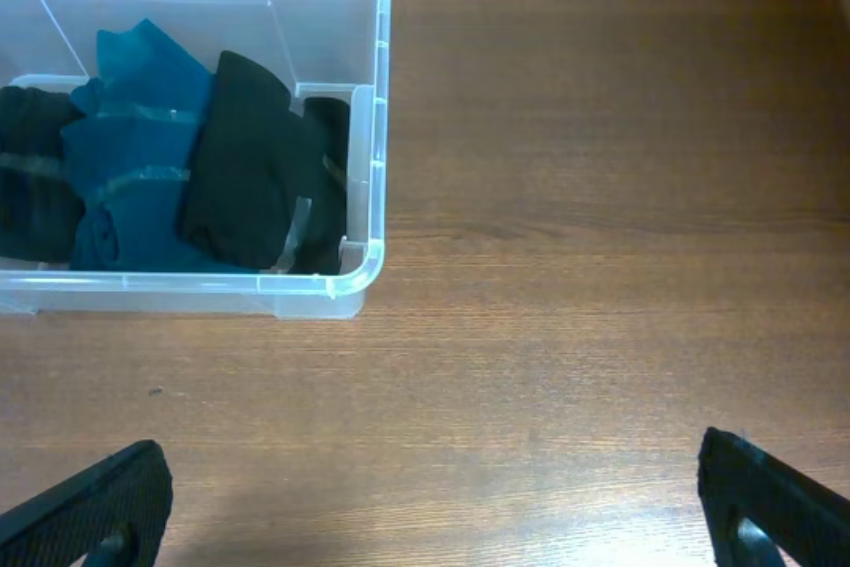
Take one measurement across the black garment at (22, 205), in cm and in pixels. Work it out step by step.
Actual size ≈ 6.8 cm
Opposite edges: (12, 257), (29, 176)
Size in pixels = √((29 − 12)² + (257 − 176)²) = 83 px
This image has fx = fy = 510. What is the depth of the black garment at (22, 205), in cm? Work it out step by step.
Depth = focal length × actual size ÷ size in pixels = 510 × 6.8 ÷ 83 = 41.8 cm
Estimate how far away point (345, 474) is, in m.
0.398
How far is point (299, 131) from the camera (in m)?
0.396
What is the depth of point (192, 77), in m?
0.429
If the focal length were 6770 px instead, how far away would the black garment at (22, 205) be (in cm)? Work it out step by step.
Depth = focal length × actual size ÷ size in pixels = 6770 × 6.8 ÷ 83 = 554.7 cm
